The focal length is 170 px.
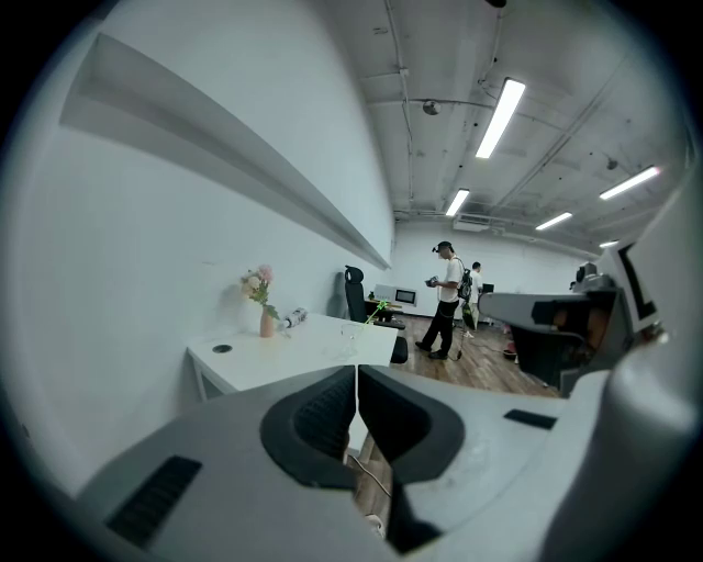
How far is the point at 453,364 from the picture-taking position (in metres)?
1.947

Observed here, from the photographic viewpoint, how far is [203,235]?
0.445 m

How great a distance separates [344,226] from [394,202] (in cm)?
338.7

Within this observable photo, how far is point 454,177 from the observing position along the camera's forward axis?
9.460ft

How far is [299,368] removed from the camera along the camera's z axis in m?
0.453

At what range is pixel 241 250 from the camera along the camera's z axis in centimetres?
60.6

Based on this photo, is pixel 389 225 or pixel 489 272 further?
pixel 489 272

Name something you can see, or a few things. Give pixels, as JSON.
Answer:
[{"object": "thin green star stick", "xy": [381, 306]}]

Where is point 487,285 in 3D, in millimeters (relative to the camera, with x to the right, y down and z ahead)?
(3434, 116, 3577)

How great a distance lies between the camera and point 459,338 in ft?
9.991

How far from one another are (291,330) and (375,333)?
43.7 cm

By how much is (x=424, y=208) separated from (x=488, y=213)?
195.0 cm

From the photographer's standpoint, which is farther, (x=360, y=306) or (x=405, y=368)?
(x=405, y=368)

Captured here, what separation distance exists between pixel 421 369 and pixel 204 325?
7.082 ft

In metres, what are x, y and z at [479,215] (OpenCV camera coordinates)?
(3.445, -1.802, 3.710)

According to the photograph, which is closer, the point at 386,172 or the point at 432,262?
the point at 386,172

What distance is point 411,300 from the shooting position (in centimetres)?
225.4

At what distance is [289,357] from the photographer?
1.671 feet
